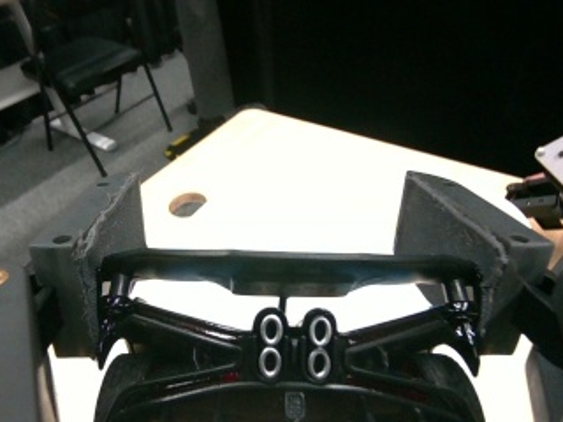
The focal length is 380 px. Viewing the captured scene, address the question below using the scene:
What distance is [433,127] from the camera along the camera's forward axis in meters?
1.212

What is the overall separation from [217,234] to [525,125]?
1.017 meters

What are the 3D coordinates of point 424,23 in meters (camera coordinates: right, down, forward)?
(0.379, -0.500, 1.050)

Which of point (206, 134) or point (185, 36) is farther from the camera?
point (206, 134)

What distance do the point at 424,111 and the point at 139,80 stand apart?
1.721m

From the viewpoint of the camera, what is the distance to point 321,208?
1.500 feet

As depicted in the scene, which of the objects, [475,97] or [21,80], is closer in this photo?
[475,97]

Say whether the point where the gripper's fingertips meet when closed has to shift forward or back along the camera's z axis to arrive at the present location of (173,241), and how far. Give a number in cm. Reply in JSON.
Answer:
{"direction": "forward", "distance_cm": 31.6}

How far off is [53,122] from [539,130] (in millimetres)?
2054

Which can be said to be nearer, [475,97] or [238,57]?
[475,97]

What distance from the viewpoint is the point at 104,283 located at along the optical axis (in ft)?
0.267

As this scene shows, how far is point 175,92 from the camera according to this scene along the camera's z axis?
6.898 feet

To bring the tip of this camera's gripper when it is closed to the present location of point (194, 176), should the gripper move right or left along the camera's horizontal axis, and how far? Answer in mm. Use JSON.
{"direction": "left", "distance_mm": 114}

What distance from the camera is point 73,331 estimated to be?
0.077 meters

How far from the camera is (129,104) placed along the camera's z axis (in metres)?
2.012

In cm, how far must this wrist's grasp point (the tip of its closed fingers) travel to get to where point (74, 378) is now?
30.4

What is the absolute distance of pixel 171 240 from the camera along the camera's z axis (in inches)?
16.76

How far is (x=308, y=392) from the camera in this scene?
0.070 metres

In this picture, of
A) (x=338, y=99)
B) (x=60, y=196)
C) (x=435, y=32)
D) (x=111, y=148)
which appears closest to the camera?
(x=435, y=32)

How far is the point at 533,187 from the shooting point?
0.374 meters

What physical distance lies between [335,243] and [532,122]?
0.940 metres

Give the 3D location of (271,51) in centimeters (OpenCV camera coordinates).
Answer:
(-3.7, -55.2, 132.3)

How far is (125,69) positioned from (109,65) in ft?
0.258

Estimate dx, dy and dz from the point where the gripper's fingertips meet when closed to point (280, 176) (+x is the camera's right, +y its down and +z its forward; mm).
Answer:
(2, -40, 394)

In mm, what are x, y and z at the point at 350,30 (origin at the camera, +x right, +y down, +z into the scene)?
(202, -534, 1147)

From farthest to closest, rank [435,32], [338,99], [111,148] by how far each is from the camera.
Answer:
[111,148], [338,99], [435,32]

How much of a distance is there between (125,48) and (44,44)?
0.427 metres
